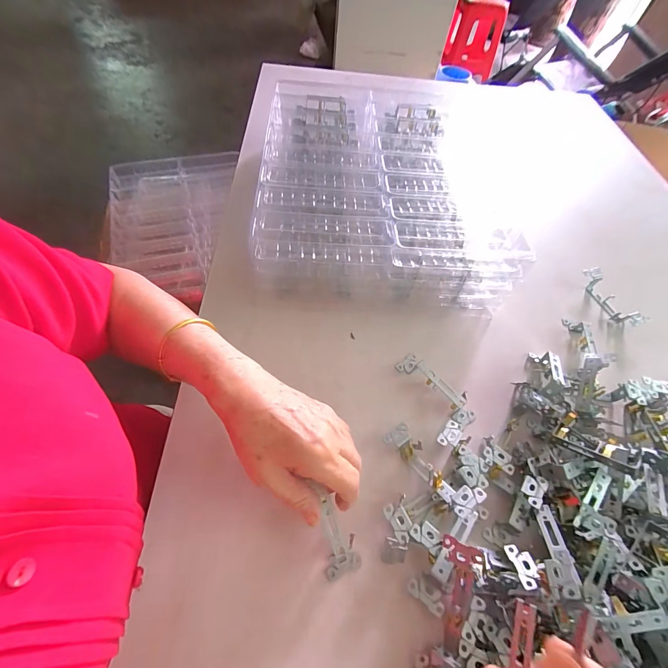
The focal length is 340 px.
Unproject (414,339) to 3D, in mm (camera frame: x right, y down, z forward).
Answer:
(107, 8, 445)

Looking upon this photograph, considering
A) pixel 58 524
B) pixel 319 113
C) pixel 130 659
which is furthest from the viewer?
pixel 319 113

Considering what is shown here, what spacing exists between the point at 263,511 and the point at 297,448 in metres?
0.115

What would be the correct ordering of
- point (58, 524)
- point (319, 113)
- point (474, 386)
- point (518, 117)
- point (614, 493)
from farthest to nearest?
point (518, 117) → point (319, 113) → point (474, 386) → point (614, 493) → point (58, 524)

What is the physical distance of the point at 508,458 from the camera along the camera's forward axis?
34.9cm

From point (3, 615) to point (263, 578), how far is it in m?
0.186

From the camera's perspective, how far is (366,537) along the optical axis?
0.321 meters

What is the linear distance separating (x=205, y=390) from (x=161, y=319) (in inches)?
3.71

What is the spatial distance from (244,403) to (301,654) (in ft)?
0.697

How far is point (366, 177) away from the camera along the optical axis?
494 mm

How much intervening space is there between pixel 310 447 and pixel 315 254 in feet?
0.798

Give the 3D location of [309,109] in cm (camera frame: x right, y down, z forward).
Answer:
(-4.2, -38.3, 57.1)

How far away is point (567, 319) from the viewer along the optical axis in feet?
1.606

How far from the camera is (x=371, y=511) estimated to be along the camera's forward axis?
33.3 centimetres

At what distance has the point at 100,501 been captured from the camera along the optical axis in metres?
0.212

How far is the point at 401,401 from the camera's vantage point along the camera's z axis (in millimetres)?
404

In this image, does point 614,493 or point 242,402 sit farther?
point 614,493

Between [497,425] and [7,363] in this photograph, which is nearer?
[7,363]

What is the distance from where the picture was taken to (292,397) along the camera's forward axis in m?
0.287

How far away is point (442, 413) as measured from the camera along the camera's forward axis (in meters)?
0.393

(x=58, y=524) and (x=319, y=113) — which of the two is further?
(x=319, y=113)

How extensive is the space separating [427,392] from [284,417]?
0.209 m

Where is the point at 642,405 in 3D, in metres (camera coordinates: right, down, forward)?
(0.367, 0.085, 0.398)
